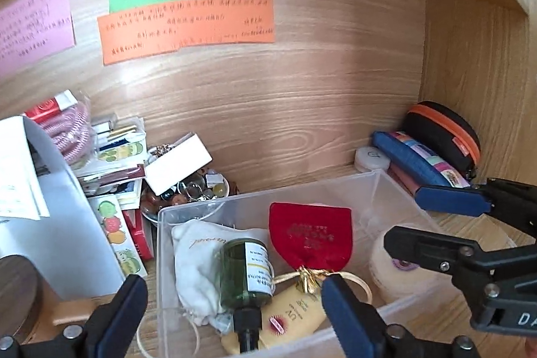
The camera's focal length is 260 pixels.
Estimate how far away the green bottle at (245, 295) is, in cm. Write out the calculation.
True size ≈ 3.9 cm
Opposite edges: (221, 297), (272, 294)
Size in the image = √((272 - 221)² + (297 - 294)²) = 51 px
Depth = focal length × true size / size in the image = 260 × 3.9 / 51 = 19.9 cm
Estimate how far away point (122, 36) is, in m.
0.228
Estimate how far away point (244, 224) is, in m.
0.283
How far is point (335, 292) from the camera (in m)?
0.097
